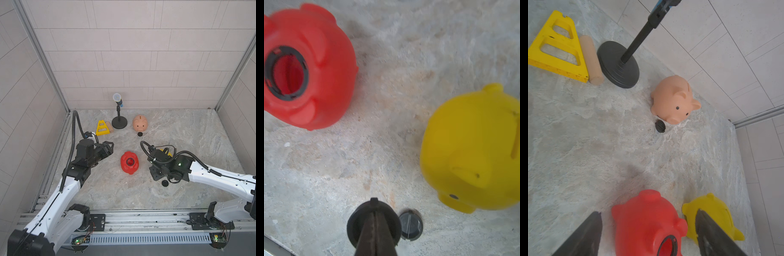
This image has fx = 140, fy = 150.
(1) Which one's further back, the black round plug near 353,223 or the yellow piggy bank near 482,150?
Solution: yellow piggy bank
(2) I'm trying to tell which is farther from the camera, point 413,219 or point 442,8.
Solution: point 442,8
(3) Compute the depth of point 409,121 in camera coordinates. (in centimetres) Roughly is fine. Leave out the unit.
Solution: 22
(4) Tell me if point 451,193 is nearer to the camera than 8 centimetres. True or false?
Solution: False
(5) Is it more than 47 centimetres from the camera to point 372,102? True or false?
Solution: False
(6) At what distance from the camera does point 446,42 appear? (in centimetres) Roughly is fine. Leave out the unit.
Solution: 24
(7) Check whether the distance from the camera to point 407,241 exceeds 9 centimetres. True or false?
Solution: True
